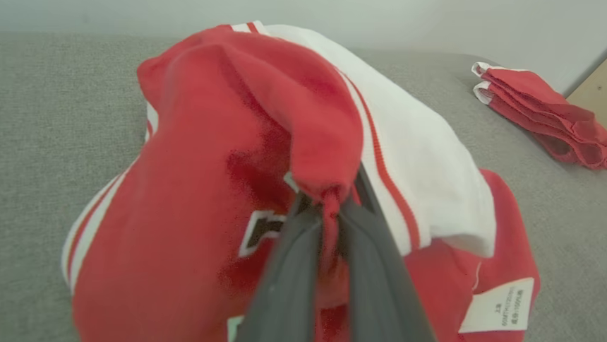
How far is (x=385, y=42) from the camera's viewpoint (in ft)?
1.90

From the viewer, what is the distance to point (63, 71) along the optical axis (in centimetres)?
20.9

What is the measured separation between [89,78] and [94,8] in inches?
8.90

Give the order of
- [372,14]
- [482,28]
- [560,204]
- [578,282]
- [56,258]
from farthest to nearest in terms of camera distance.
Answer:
[482,28] > [372,14] > [560,204] > [578,282] > [56,258]

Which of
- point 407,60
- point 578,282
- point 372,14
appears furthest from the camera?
point 372,14

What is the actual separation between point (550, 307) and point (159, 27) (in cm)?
47.9

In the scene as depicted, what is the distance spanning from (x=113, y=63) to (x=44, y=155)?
0.293 feet

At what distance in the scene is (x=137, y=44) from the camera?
255 millimetres

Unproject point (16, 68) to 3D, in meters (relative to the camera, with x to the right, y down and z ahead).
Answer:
(-0.167, -0.060, 0.199)

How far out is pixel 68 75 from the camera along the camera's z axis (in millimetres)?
208

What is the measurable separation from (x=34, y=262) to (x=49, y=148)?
6.1 cm

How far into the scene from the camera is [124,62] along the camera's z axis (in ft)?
0.76

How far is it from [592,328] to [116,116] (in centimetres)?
33.2

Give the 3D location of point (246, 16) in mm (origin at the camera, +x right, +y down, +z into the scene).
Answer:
(-76, -208, 449)

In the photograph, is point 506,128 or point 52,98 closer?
point 52,98

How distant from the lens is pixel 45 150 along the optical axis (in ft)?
0.55

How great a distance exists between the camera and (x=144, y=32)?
414 mm

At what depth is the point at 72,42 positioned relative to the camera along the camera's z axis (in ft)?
0.76

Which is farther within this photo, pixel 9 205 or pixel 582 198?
pixel 582 198

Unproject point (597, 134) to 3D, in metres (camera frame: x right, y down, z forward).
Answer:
(0.306, -0.037, 0.320)

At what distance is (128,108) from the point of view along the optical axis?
20.2cm

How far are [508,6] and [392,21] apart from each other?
28.8 cm
